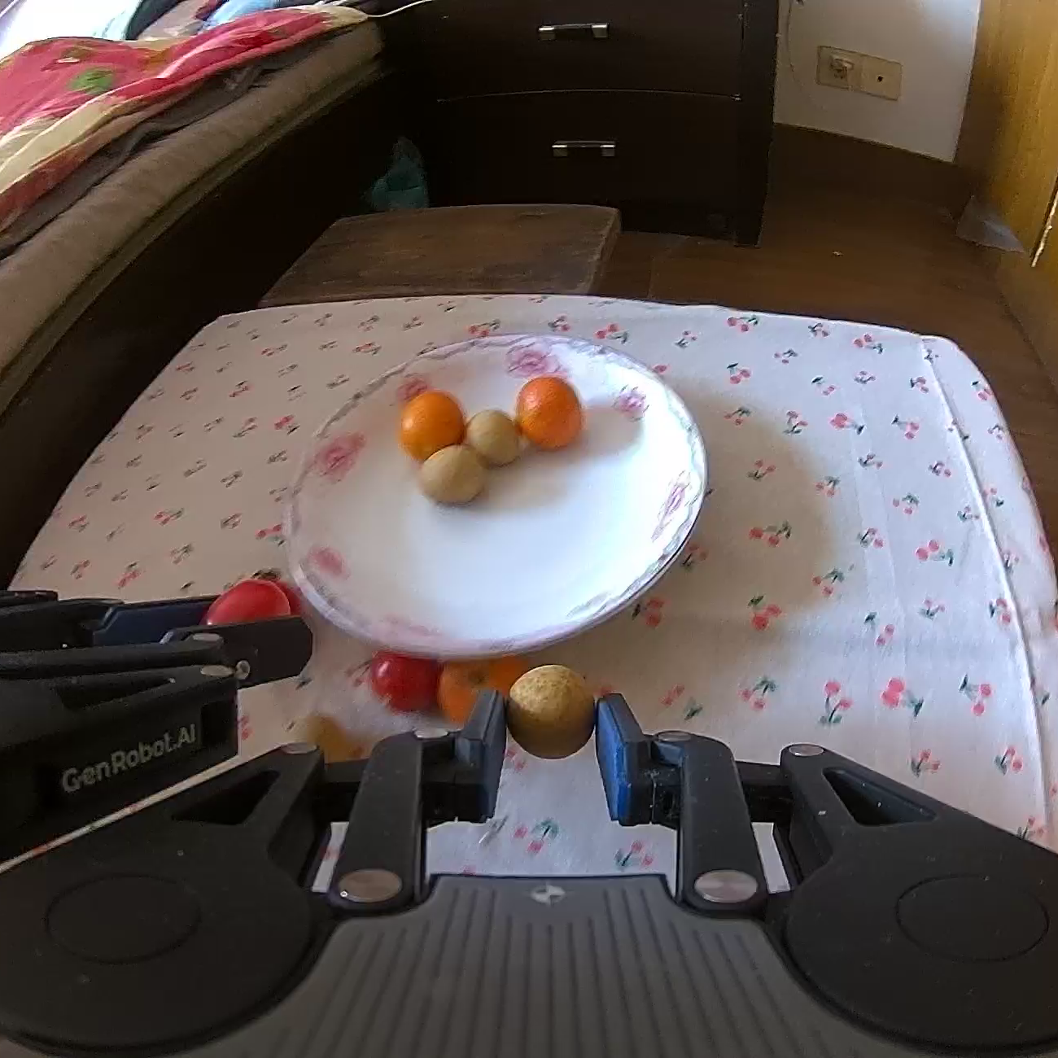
Could you tell me the width of the orange located at <548, 413>, in centimetres? 3.1 cm
What's the camera depth reading for the small tan fruit located at <552, 706>, in centimetres? 13.9 cm
Along the viewing direction, how far away is the tomato located at <403, 681>, in centimetres? 21.8 cm
What is the direct line distance between the small tan fruit located at <552, 706> and the flowered plate located at <566, 534>, in centimetres? 13.4 cm
